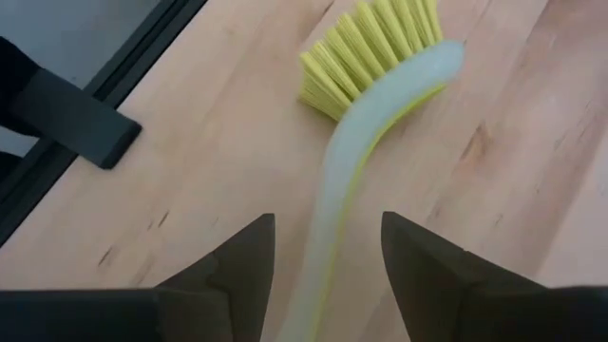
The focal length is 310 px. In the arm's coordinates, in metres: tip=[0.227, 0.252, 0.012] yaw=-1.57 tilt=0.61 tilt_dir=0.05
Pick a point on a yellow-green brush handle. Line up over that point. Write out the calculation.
Yellow-green brush handle: pixel (421, 75)
Spot straight below the gripper: (329, 228)
Error right in the image ~ 0.036 m
Error up in the image ~ 0.056 m
Image right, in the arm's axes = (cos(yaw), sin(yaw)) = (cos(-1.57), sin(-1.57)) = (0.001, -1.000)
Image up, in the arm's axes = (-sin(yaw), cos(yaw)) = (1.000, 0.001)
Move = error right * image right + error up * image up = 0.036 * (0.001, -1.000) + 0.056 * (1.000, 0.001) = (0.056, -0.036) m
New position = tip + move = (0.227, 0.252) + (0.056, -0.036) = (0.283, 0.216) m
Length of the move = sqrt(0.056**2 + (-0.036)**2) = 0.067 m
Lined up to begin with (within 0.02 m)? 0.067 >= 0.02, so no
